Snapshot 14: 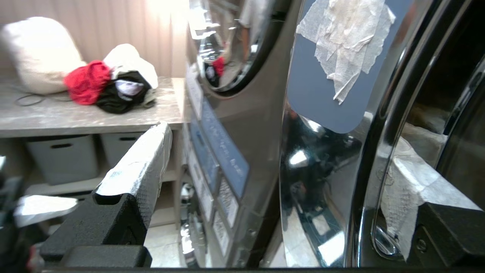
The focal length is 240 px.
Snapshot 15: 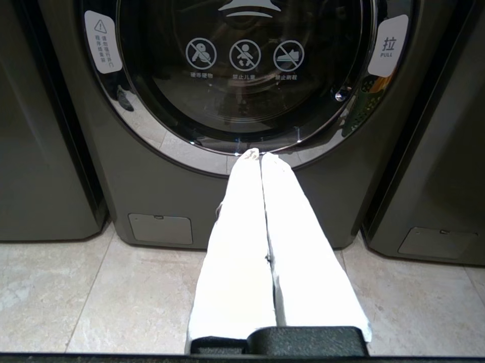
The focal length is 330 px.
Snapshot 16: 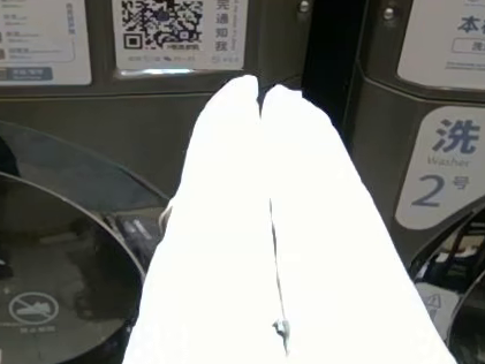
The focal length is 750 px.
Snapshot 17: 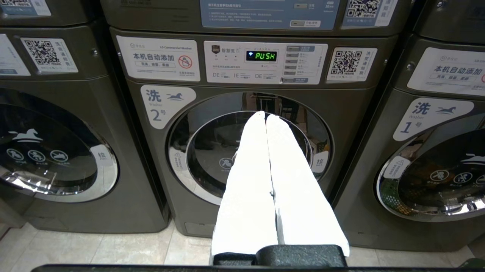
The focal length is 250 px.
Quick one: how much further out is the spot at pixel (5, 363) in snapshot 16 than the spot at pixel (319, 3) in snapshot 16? The spot at pixel (5, 363) in snapshot 16 is farther by 8.7 in.
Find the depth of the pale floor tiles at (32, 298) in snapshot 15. Somewhere near 32.2 in.
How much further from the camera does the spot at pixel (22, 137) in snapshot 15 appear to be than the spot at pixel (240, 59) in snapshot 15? by 4.4 in
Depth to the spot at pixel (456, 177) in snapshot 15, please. Estimated at 28.7 in.
